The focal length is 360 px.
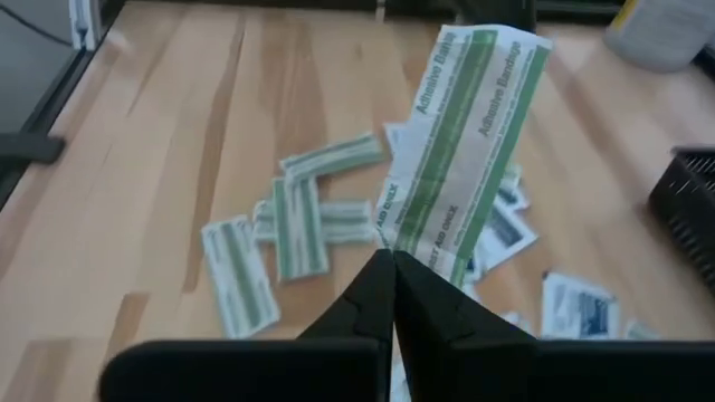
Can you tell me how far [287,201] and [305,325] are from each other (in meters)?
0.10

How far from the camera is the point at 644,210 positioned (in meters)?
0.30

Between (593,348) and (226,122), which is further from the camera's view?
(226,122)

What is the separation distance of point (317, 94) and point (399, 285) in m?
0.30

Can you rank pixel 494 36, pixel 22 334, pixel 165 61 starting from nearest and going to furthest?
pixel 494 36
pixel 22 334
pixel 165 61

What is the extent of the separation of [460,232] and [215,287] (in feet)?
0.58

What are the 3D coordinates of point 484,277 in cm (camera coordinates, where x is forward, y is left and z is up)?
(25.6, -8.9, -5.4)

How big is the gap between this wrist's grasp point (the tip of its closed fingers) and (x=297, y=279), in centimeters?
15.0

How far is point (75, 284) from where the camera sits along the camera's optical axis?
23.3cm

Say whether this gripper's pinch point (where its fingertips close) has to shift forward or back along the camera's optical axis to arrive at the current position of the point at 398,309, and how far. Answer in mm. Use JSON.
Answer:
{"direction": "back", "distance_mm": 22}

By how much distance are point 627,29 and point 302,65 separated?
1.333 ft

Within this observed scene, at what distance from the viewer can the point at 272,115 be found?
33.7 cm

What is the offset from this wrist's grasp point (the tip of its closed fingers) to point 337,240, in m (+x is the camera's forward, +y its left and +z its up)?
(0.155, 0.025, -0.010)

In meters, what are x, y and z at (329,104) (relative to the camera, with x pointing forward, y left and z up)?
(0.352, 0.028, 0.094)

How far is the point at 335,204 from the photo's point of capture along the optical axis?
28.3 cm

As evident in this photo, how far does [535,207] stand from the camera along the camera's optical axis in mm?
297

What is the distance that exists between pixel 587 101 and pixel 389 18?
0.25 m

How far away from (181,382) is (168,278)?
23.3cm

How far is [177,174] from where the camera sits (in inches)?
11.41

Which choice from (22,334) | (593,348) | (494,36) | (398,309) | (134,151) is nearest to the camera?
(593,348)

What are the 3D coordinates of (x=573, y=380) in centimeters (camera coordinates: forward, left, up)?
(3.6, -2.1, -1.8)

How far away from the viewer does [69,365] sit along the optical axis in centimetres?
20.5

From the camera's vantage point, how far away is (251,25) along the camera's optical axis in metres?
0.43

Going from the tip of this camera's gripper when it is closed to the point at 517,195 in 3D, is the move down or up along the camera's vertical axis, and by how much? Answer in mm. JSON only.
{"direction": "up", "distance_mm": 23}

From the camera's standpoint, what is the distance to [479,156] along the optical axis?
124 mm

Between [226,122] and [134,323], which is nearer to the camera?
[134,323]

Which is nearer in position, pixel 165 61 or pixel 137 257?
pixel 137 257
